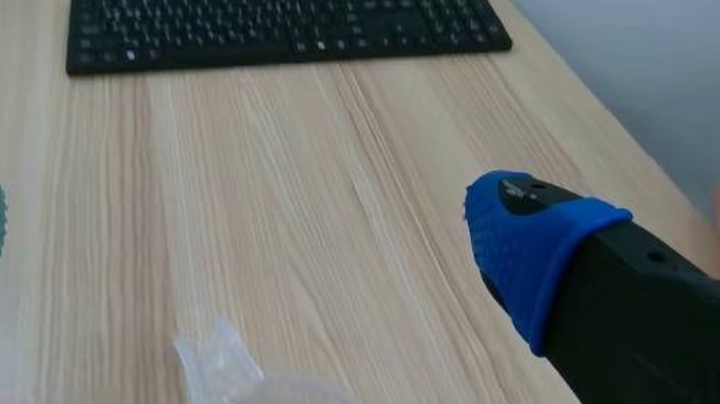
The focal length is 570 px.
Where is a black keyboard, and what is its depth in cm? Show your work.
Position in the image: (280, 20)
Endpoints: (69, 33), (493, 9)
Span in the image = √((493 - 69)² + (33 - 9)²) = 425 px
True span ≈ 41.2 cm
Distance = focal length · true span / span in the image = 570 · 41.2 / 425 = 55.3 cm
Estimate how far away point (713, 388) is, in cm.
6.2
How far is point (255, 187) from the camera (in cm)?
41.7
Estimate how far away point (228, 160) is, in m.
0.433
